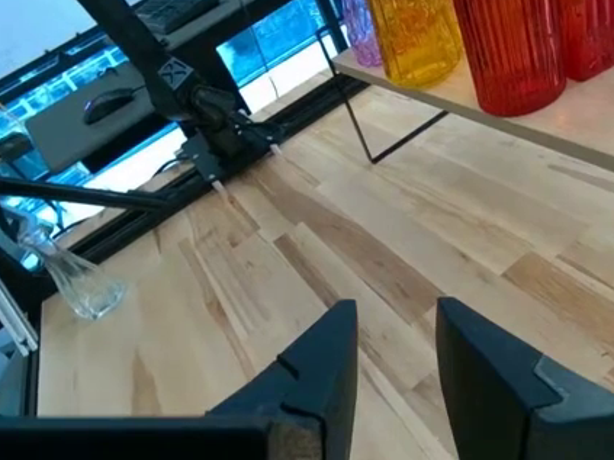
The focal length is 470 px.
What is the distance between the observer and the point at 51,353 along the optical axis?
0.62 m

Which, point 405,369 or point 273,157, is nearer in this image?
point 405,369

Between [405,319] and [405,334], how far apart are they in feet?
0.05

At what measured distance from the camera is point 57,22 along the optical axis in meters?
3.09

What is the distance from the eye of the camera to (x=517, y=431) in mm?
62

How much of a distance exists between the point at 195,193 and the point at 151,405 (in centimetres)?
37.5

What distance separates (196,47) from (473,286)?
2.971 ft

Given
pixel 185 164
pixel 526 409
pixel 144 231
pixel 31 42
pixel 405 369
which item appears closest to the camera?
pixel 526 409

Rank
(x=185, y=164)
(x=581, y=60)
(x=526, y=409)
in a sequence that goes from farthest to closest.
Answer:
(x=185, y=164), (x=581, y=60), (x=526, y=409)

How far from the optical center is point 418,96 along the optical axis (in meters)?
0.40

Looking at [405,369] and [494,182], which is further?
[494,182]

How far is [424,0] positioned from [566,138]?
0.17 metres

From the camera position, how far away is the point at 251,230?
63.1 centimetres

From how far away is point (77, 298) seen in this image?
0.67 metres

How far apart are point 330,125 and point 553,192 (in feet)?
1.31

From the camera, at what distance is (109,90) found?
1.20m

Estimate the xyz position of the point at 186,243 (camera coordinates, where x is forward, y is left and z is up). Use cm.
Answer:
(68.0, 16.6, -1.9)

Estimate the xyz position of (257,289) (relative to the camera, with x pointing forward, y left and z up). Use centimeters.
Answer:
(53.3, 5.3, -6.6)

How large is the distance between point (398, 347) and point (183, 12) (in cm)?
99.8

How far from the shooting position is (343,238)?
0.54m

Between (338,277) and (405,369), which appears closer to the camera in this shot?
(405,369)

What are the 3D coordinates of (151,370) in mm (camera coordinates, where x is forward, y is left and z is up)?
(512, 162, -149)

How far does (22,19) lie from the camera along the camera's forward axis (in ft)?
9.82
